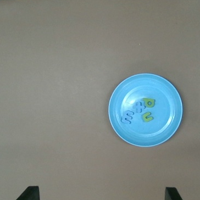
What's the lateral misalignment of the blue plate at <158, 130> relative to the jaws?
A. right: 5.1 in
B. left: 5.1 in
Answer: A
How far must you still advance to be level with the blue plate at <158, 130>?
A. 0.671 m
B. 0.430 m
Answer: B
